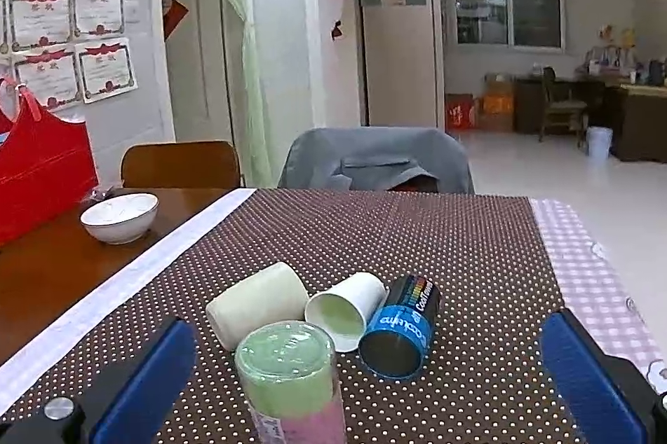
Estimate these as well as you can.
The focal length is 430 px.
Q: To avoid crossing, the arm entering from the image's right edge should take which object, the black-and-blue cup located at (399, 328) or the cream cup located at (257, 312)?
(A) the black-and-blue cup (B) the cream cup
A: (A) the black-and-blue cup
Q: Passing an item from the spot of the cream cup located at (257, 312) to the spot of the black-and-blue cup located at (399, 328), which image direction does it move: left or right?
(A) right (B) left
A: (A) right
